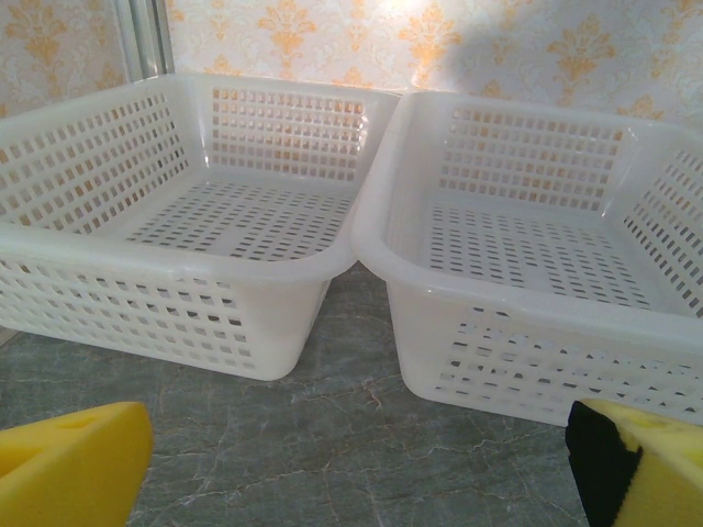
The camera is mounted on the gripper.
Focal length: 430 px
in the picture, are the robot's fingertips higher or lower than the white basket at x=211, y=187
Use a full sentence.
In the picture, the robot's fingertips appear lower than the white basket at x=211, y=187.
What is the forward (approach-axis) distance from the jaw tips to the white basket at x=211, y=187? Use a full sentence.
The along-axis distance from the fingertips to the white basket at x=211, y=187 works out to 37.6 cm.
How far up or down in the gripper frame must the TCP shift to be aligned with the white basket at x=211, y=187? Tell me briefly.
It's 5.3 cm down.
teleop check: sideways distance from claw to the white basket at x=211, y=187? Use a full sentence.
The left/right displacement of the white basket at x=211, y=187 relative to the tool tip is 15.0 cm left.
